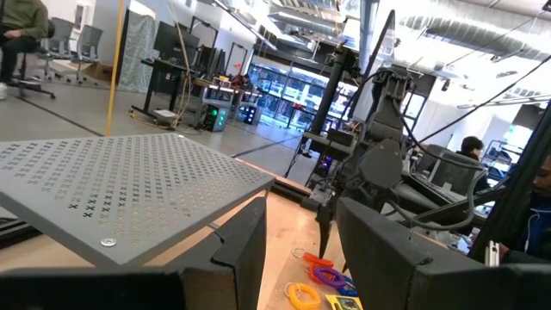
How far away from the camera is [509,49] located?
355.0 centimetres

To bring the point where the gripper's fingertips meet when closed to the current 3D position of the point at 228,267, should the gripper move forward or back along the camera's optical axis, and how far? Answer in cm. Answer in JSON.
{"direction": "back", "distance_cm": 5.2}

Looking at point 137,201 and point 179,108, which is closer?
point 137,201

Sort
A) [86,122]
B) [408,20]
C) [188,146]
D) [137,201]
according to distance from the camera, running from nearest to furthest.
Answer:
[137,201]
[188,146]
[86,122]
[408,20]

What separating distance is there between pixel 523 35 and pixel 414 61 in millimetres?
1541

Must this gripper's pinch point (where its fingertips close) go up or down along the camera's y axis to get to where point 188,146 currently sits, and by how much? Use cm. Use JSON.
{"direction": "up", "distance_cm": 3.8}

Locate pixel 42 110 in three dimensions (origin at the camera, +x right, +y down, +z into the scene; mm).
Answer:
(-2689, -540, 3153)

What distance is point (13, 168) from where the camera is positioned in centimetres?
23.7

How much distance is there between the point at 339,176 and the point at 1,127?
3.124m

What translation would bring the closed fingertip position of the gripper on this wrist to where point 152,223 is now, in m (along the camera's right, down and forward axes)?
(-0.114, 0.035, 0.121)

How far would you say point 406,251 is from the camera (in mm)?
65

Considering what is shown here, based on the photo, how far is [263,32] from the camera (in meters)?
5.355

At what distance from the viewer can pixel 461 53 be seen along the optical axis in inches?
176.60

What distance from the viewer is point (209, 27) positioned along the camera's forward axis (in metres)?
5.020

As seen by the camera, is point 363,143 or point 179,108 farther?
point 179,108

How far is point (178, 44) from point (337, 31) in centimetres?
272.1

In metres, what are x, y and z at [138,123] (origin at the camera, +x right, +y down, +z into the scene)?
(-1.965, -0.483, 3.905)

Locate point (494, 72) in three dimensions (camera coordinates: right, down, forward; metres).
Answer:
(3.479, -1.367, 4.426)

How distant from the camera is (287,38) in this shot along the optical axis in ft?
17.567

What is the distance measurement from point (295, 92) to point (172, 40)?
7.400 ft

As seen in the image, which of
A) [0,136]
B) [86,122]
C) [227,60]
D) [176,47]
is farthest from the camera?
[227,60]

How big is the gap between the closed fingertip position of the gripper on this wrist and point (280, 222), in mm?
536

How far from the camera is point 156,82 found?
4.301 m

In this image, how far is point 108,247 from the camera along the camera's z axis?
0.186m

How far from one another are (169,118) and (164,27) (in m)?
1.355

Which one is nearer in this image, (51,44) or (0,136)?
(0,136)

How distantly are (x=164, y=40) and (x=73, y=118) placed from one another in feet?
5.846
